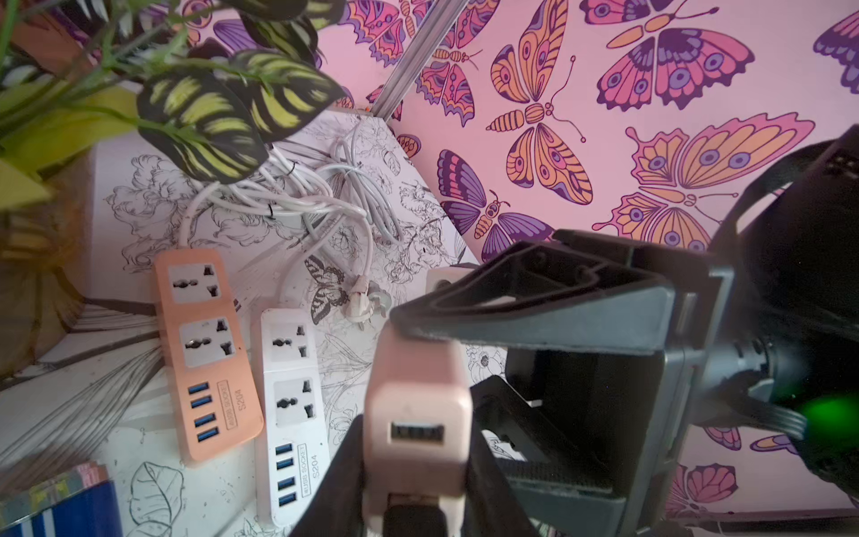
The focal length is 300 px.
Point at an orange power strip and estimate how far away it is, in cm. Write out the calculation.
Pixel: (216, 401)
Opposite edges: (189, 248), (224, 451)
Size in the image = √((224 − 189)² + (451 − 248)²) = 206 px
True size ≈ 15.8 cm
Distance = focal length × true size / size in the image = 300 × 15.8 / 206 = 23.0 cm
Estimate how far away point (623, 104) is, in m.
0.473
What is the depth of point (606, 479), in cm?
10.6
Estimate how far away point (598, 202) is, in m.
0.527
